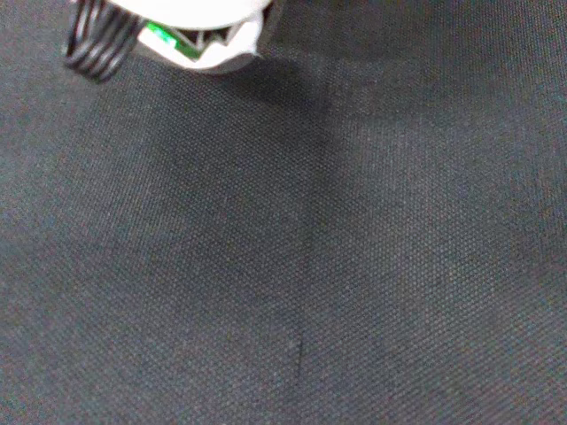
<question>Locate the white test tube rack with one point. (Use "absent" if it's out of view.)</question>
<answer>absent</answer>
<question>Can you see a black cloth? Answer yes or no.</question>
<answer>yes</answer>
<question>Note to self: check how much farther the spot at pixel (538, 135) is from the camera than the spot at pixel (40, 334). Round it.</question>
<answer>around 0.02 meters</answer>
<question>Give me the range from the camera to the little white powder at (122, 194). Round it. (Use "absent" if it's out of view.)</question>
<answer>absent</answer>
